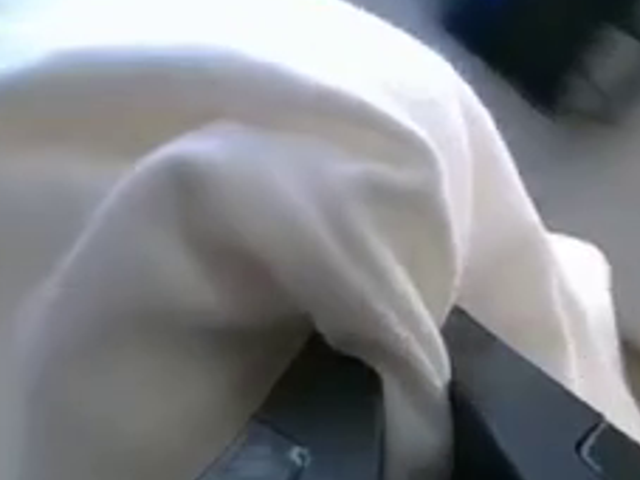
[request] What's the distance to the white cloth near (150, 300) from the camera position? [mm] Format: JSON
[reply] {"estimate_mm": 100}
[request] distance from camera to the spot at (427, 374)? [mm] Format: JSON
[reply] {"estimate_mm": 88}
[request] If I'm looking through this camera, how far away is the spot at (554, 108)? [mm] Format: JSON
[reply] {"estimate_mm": 2908}
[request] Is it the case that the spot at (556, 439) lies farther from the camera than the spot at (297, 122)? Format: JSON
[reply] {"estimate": false}
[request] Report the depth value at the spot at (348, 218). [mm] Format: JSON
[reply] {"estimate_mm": 93}
